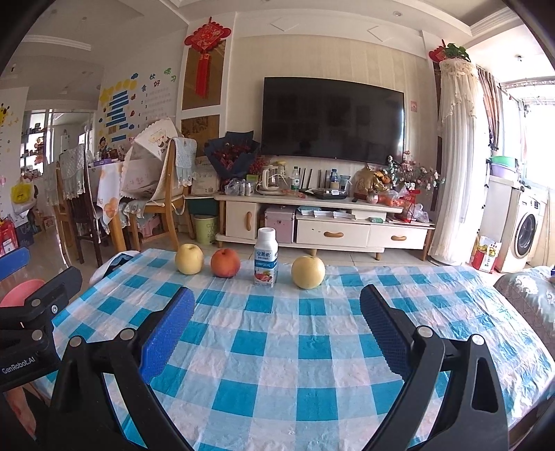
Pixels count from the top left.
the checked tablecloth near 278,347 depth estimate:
322 mm.
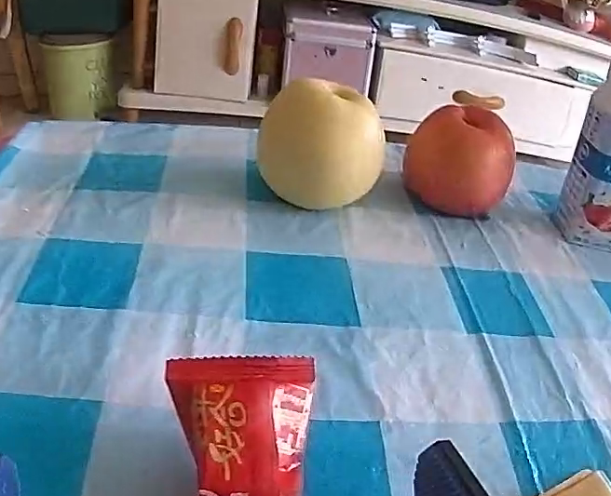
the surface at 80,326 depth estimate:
244 mm.
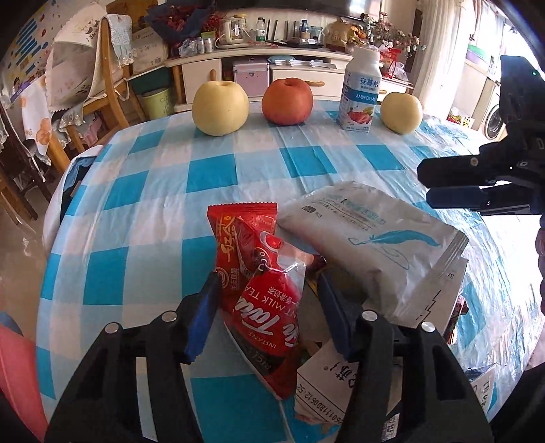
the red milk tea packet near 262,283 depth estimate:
95 mm.
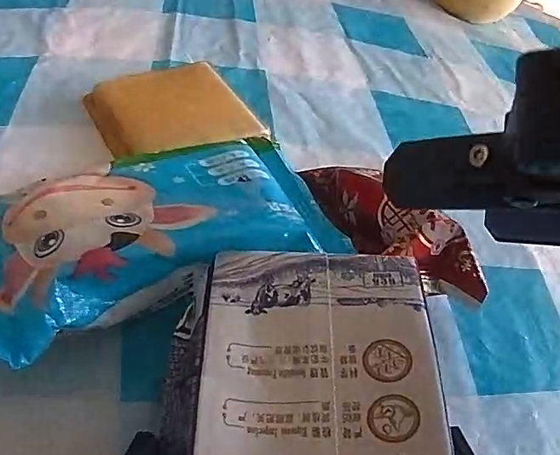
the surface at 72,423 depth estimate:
120 mm.
